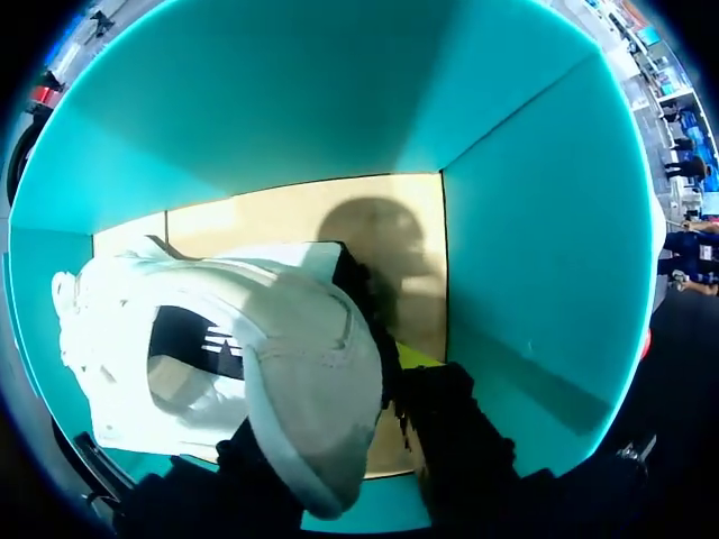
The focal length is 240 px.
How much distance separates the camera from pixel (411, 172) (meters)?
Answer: It's roughly 0.14 meters from the lens.
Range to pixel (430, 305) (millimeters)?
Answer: About 156 millimeters.
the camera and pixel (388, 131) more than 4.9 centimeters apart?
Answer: yes
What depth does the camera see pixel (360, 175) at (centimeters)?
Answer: Somewhere near 14 centimeters.
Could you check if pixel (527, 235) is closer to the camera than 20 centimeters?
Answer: yes
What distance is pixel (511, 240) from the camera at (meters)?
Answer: 0.09 meters, roughly.
